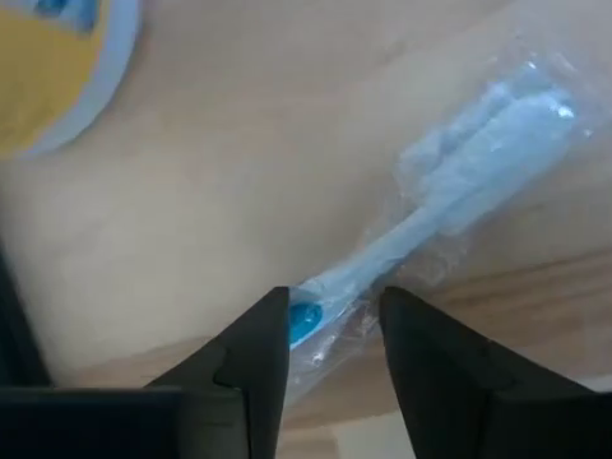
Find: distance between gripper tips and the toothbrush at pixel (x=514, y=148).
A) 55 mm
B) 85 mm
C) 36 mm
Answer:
A
